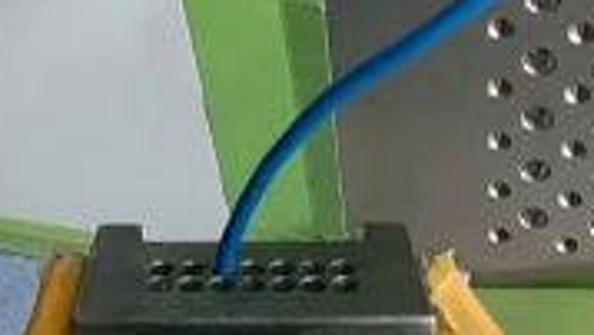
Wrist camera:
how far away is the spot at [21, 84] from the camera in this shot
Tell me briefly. Somewhere near 350 mm.
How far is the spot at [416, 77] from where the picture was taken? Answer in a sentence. It's about 290 mm away.
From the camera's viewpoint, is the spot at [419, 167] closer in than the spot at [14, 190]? Yes.
